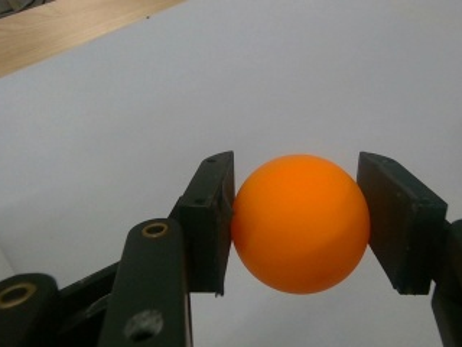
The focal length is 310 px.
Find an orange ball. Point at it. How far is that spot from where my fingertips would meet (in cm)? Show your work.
Where the fingertips would meet: at (292, 179), depth ≈ 11.2 cm
Orange ball: at (301, 220), depth ≈ 8.6 cm
Forward = object depth - fingertip depth = 8.6 - 11.2 = -2.6 cm
Right of the fingertips ≈ 0.0 cm
Down from the fingertips ≈ 1.1 cm
Total distance = √(forward² + right² + down²) = √((-2.6)² + 0.0² + 1.1²) = 2.8 cm
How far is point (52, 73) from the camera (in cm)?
27.6
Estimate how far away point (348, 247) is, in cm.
8.8
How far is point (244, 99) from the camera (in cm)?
28.3
